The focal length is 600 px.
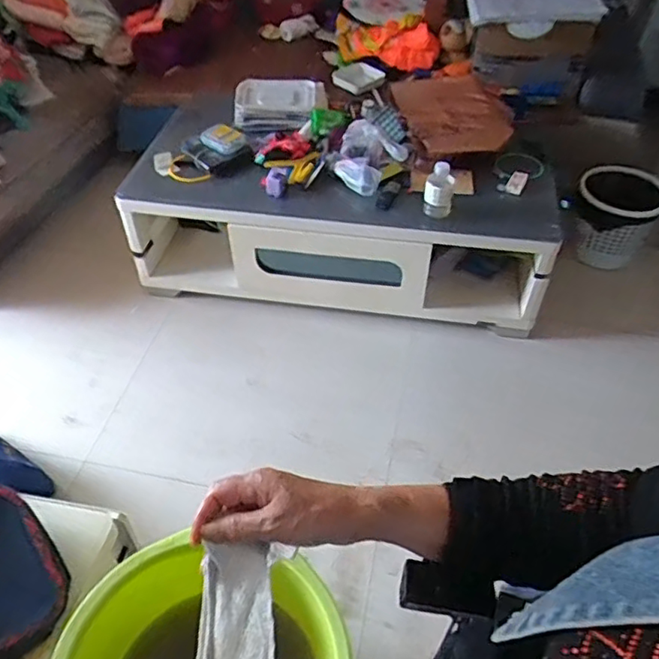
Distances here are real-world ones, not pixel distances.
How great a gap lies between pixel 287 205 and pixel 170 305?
1.737ft

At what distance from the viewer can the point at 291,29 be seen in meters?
2.48

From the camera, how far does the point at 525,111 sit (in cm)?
206.1

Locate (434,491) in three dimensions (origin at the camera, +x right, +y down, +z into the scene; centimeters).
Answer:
(7.6, 11.7, 43.3)

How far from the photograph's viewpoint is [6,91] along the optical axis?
6.652 ft

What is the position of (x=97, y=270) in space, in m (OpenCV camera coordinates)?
(-0.775, -0.197, 2.007)

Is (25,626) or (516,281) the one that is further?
(516,281)

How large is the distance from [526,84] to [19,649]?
2180mm

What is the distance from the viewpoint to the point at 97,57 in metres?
2.33

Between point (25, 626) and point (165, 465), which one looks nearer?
point (25, 626)

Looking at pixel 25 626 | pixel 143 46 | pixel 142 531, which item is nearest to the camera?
pixel 25 626

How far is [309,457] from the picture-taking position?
168.7cm

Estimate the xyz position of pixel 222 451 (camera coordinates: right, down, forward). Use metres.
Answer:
(-0.290, 0.330, 1.624)

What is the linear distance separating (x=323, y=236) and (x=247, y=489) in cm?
131.7

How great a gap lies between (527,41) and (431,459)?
4.740 feet

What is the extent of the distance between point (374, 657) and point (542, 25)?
195.6 cm

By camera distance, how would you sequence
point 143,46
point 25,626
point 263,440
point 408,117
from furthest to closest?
point 143,46 > point 408,117 > point 263,440 > point 25,626

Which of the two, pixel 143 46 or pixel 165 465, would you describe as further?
pixel 143 46

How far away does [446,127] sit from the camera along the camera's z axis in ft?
5.97

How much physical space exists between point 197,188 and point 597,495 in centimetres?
156.6

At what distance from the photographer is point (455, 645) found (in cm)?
49.8

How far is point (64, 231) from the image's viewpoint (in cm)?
206.3

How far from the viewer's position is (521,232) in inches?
66.33
